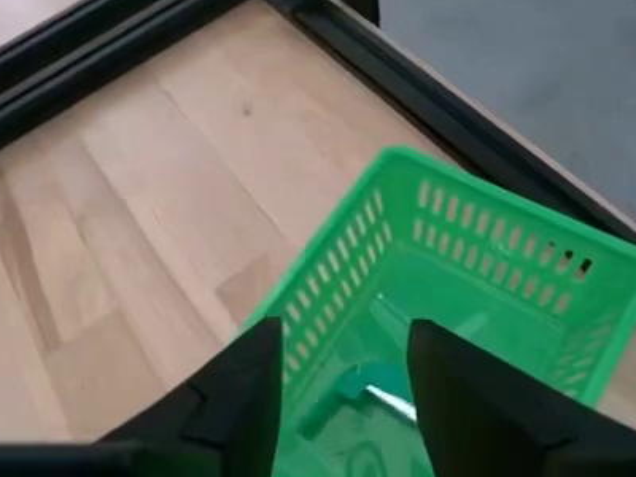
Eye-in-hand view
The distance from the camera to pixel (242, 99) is 0.332m.
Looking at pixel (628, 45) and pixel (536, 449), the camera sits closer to pixel (536, 449).
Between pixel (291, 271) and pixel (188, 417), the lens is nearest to pixel (188, 417).
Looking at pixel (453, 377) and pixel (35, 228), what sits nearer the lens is pixel (453, 377).
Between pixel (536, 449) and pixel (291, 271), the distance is 0.147m.
